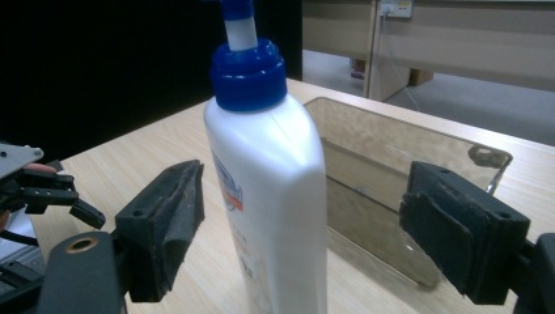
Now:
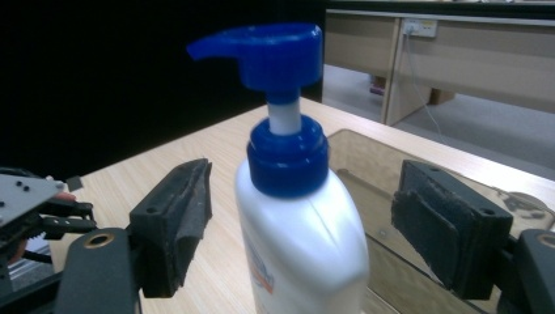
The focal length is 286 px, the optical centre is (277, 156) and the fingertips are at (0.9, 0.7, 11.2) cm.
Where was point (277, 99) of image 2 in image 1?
[232, 15]
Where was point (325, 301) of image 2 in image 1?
[286, 198]
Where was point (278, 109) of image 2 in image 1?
[234, 25]
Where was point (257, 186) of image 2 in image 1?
[221, 105]
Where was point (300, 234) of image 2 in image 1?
[261, 142]
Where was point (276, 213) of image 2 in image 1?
[240, 126]
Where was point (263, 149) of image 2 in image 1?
[224, 64]
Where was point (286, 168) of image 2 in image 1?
[244, 79]
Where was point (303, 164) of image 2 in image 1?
[259, 75]
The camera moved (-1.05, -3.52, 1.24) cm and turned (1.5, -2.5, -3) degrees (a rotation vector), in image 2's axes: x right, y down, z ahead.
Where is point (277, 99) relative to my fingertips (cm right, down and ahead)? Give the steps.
Match in image 1: (232, 15)
Lens distortion: small
With the camera's turn undone = (232, 15) rotated by (-1.5, 2.5, 3) degrees = (252, 23)
Shift in y = 23 - 99 = -76 px
Pixels from centre = 23 - 156 = -133 px
Depth = (focal length * move down - pixels from centre * move ahead) / shift = (286 * (-3.52) - (-133) * 1.24) / (-76) = (-1006.72 - (-164.92)) / (-76) = -841.8 / (-76) = 11.1 cm
Right of the camera = (x - centre x) * depth / focal length = (277 - 277) * 11.1 / 286 = 0.0 cm
Down from the camera = (y - centre y) * depth / focal length = (99 - 156) * 11.1 / 286 = -2.2 cm
Offset = (right, down, depth) - fingertips = (0.0, -2.2, 11.1) - (0.9, 0.7, 11.2) = (-0.9, -2.9, -0.1) cm
Between the fingers? no
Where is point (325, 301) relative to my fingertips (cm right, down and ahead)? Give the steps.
Match in image 1: (286, 198)
Lens distortion: small
With the camera's turn undone = (286, 198) rotated by (-1.5, 2.5, 3) degrees = (296, 207)
Shift in y = 207 - 301 = -94 px
Pixels from centre = 207 - 156 = 51 px
Depth = (focal length * move down - pixels from centre * move ahead) / shift = (286 * (-3.52) - 51 * 1.24) / (-94) = (-1006.72 - 63.24) / (-94) = -1069.96 / (-94) = 11.4 cm
Right of the camera = (x - centre x) * depth / focal length = (325 - 277) * 11.4 / 286 = 1.9 cm
Down from the camera = (y - centre y) * depth / focal length = (301 - 156) * 11.4 / 286 = 5.8 cm
Offset = (right, down, depth) - fingertips = (1.9, 5.8, 11.4) - (0.9, 0.7, 11.2) = (1.0, 5.1, 0.2) cm
Between the fingers? no
